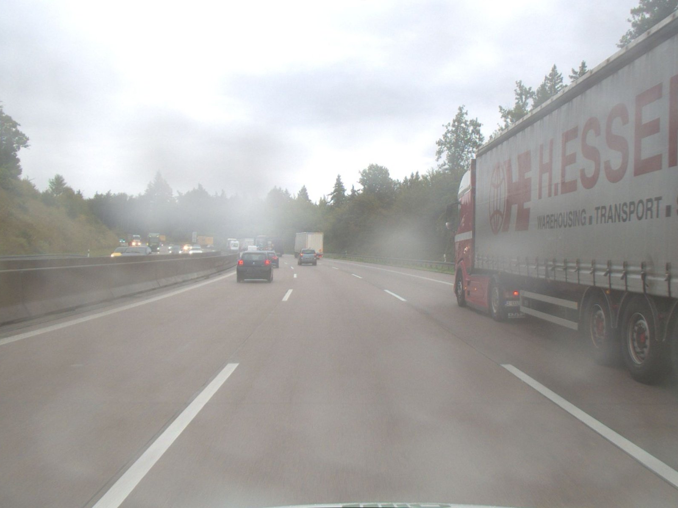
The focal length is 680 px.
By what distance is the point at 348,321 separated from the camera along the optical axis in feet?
48.5

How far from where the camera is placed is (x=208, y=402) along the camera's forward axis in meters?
6.97

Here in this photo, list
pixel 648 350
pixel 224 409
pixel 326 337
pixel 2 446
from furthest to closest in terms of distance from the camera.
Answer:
pixel 326 337
pixel 648 350
pixel 224 409
pixel 2 446

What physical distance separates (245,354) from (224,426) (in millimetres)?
4088

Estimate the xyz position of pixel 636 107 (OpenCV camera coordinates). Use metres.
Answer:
(3.67, -1.73, 8.32)

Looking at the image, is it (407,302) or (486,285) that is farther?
(407,302)

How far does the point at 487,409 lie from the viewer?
667 centimetres

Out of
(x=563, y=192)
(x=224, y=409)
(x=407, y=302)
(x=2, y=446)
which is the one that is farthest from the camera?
(x=407, y=302)

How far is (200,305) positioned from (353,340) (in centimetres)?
824

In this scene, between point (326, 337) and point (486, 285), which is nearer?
point (326, 337)

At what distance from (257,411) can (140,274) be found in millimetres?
18684

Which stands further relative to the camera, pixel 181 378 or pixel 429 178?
pixel 429 178

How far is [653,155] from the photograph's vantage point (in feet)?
25.6

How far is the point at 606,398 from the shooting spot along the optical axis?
7.16m

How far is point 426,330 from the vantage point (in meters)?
13.1

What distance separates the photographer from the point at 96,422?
619cm

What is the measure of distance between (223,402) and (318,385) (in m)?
1.27

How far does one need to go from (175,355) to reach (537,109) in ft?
24.5

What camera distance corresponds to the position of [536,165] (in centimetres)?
1242

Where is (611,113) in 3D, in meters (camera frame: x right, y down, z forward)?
(3.63, -1.79, 9.01)

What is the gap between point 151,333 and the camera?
12400mm

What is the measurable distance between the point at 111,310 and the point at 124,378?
31.7 ft

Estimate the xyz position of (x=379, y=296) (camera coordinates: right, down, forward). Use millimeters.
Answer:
(1355, 1353, 22505)
